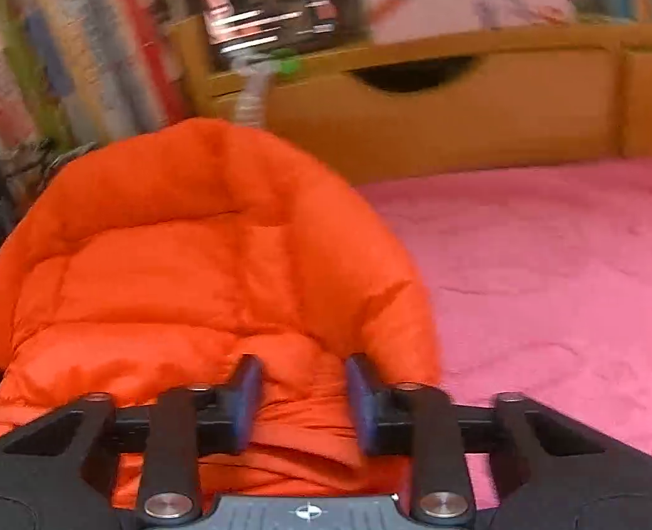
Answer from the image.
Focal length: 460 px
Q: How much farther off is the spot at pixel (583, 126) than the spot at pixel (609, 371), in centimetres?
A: about 8.7 cm
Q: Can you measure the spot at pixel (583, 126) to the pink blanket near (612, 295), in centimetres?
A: about 11.3 cm
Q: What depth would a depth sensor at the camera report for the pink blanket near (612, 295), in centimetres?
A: about 16.3 cm
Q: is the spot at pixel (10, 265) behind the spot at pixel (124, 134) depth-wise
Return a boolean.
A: false
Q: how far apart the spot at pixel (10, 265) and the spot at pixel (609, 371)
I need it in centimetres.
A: about 27.5 cm
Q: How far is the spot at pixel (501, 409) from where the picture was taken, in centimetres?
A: about 8.9 cm
